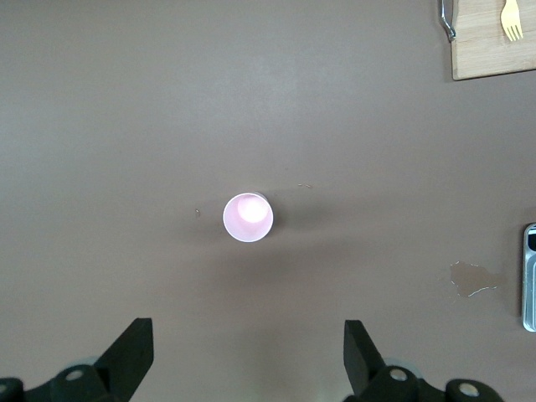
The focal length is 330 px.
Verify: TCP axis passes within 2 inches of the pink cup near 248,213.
Yes.
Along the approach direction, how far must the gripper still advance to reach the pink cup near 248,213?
The pink cup near 248,213: 41 centimeters.
